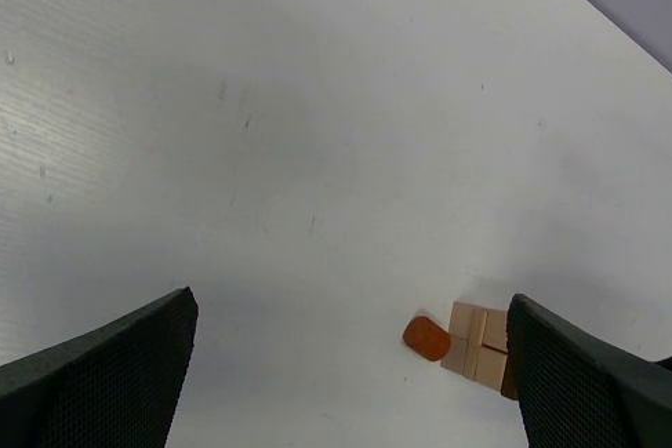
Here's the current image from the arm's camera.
* **the orange-brown block estimated length:** 1.5 inches
* **width across the orange-brown block:** 1.1 inches
